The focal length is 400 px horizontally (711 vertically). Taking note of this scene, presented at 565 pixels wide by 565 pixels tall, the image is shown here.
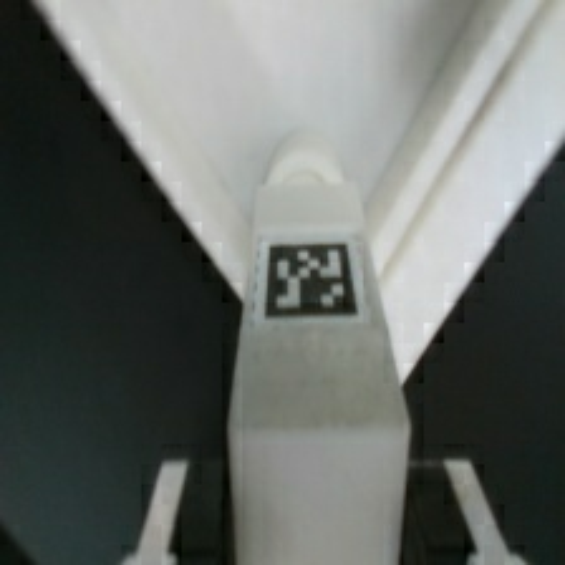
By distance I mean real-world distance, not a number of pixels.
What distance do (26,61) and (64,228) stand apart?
1.58 inches

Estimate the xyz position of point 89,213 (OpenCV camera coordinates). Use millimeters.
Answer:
(-84, -16, 171)

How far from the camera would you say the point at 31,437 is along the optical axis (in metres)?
0.196

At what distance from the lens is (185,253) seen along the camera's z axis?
17.2 centimetres

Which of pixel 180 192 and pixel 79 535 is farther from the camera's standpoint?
pixel 79 535

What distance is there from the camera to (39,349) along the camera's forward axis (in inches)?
7.32

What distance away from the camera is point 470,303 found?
0.168 meters

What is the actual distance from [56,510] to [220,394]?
9.5 centimetres

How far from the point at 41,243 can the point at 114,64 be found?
73mm

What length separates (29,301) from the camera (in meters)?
0.181

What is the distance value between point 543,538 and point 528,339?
6.1cm

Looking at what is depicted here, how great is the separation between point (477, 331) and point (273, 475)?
132 millimetres

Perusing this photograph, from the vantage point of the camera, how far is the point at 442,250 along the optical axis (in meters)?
0.135

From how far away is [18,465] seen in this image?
0.653ft

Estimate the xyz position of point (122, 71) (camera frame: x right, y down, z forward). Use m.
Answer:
(-0.056, -0.039, 0.136)

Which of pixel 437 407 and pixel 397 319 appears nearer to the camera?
pixel 397 319

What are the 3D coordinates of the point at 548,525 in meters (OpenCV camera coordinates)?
(0.123, 0.066, 0.187)

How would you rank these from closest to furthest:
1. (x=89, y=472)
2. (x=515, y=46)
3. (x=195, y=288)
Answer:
(x=515, y=46) → (x=195, y=288) → (x=89, y=472)

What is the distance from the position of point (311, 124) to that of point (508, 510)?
136 mm

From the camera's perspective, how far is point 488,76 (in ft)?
0.410

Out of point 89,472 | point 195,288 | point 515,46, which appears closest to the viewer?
point 515,46

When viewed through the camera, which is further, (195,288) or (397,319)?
(195,288)

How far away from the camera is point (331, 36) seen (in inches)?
5.93
